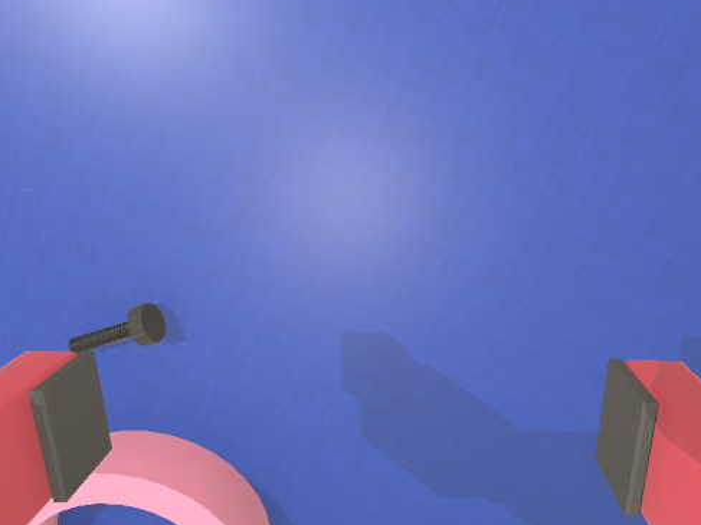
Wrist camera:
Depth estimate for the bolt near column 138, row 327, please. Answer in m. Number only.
0.176
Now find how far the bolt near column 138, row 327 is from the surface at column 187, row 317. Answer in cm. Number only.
1.8
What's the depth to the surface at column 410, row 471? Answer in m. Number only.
0.201
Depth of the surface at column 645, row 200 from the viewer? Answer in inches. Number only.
6.4
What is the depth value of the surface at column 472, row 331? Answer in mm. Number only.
182
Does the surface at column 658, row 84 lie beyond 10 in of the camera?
Nope.
